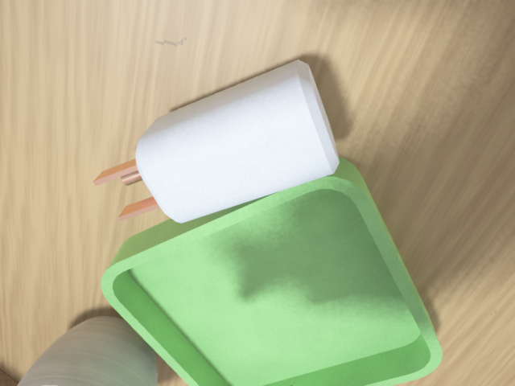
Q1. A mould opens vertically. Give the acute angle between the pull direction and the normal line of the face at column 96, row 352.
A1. 83 degrees

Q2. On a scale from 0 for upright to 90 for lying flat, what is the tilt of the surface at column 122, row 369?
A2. 6 degrees

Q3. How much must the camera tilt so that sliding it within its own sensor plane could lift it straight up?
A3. 60 degrees

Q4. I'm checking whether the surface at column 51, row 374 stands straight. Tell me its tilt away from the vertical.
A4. 1 degree

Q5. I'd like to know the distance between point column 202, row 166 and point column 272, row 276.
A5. 6.9 cm

